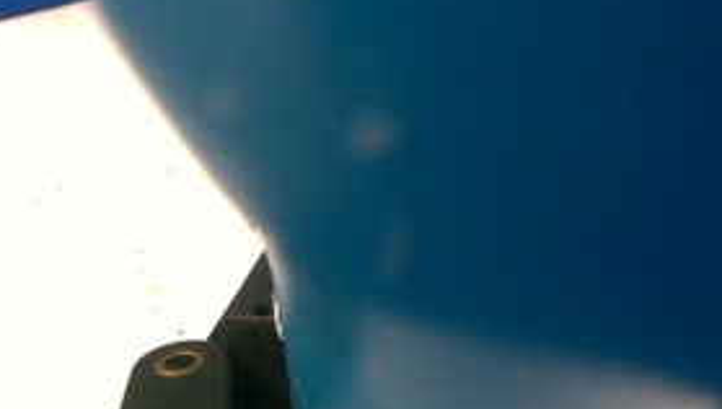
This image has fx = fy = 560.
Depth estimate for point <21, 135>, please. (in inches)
10.7 inches
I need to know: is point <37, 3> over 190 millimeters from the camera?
yes
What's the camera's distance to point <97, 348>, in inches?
7.2 inches
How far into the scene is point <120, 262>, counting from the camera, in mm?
210 millimeters
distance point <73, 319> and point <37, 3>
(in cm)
25.7 centimeters
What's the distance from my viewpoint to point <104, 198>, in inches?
9.3 inches
